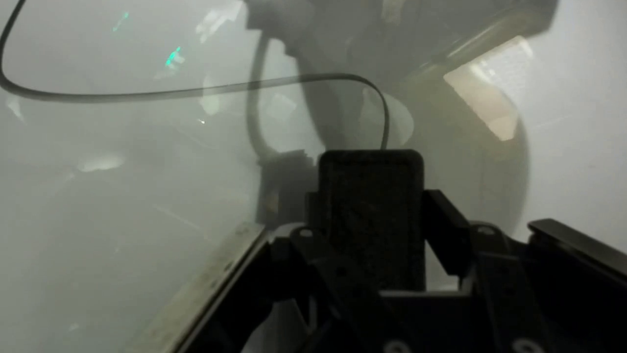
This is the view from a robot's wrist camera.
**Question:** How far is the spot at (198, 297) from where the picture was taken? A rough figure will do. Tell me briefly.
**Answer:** The spot at (198, 297) sits about 90 mm away.

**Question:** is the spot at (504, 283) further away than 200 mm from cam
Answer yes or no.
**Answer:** No

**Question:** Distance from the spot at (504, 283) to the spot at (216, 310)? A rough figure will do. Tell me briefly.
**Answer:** That's roughly 72 mm.

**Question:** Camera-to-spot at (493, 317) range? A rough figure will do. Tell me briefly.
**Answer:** Somewhere near 77 mm.

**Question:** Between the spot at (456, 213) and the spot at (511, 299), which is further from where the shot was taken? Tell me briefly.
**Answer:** The spot at (456, 213) is deeper.

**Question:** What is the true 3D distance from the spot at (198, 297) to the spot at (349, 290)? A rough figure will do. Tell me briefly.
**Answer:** Straight line: 38 mm.

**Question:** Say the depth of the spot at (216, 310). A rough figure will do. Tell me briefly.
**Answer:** 87 mm or so.

